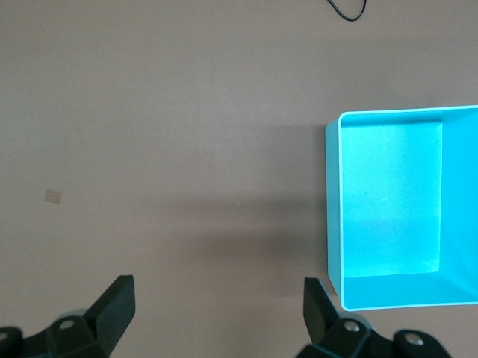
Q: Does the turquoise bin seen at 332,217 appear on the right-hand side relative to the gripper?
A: Yes
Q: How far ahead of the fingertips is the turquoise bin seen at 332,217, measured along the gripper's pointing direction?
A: Around 33.3 cm
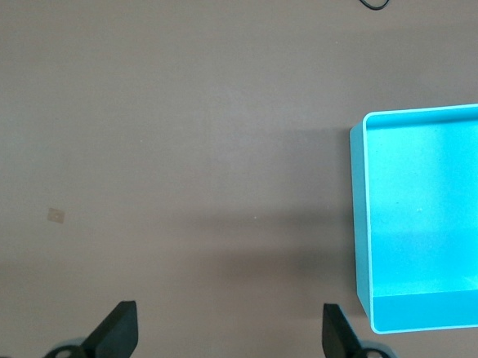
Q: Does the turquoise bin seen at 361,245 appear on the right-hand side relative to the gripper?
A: Yes
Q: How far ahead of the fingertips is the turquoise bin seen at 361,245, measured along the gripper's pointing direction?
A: Around 32.5 cm
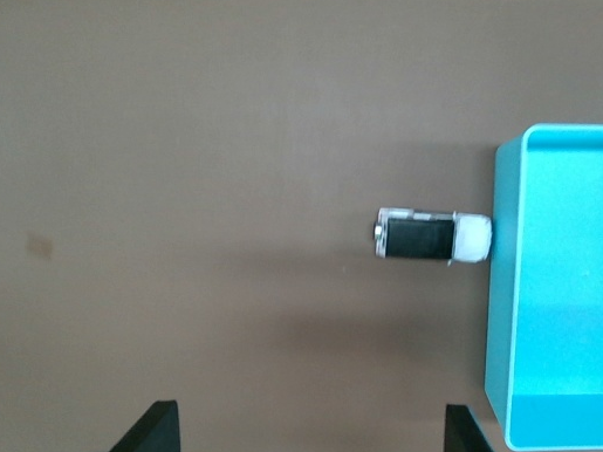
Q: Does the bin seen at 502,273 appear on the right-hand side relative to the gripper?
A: Yes
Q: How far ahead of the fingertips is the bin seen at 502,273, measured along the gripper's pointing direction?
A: Around 30.7 cm
